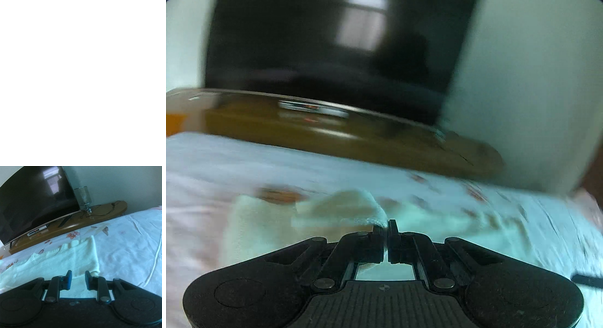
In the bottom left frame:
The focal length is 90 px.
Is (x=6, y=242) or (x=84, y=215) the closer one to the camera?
(x=84, y=215)

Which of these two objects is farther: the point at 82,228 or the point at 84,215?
the point at 84,215

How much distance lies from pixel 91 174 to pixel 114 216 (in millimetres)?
579

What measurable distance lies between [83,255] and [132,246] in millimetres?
159

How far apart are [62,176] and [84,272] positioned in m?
0.80

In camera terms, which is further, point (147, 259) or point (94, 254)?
point (94, 254)

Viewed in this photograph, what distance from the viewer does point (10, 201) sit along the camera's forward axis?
695 mm

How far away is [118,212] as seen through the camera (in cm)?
72.6

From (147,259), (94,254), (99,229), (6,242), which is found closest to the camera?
(147,259)

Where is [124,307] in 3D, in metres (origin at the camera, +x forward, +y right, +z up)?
(0.043, 0.027, -0.037)

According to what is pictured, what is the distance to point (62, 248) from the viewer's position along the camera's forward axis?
36.6 cm

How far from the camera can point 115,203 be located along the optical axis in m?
0.93

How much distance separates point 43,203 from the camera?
770mm

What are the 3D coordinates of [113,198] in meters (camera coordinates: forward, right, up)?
(0.956, 0.394, 0.580)

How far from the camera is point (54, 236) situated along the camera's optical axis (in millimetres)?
828

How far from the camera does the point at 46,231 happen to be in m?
0.90

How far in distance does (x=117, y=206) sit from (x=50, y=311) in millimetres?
994

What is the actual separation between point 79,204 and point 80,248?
637 mm

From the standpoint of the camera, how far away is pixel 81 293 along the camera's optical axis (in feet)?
0.62

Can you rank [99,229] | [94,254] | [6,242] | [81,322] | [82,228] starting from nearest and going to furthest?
[81,322], [94,254], [99,229], [82,228], [6,242]

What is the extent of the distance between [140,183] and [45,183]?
3.616ft

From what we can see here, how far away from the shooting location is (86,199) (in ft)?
2.94

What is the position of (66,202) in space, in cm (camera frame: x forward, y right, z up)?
(78.3, -13.0, 41.4)
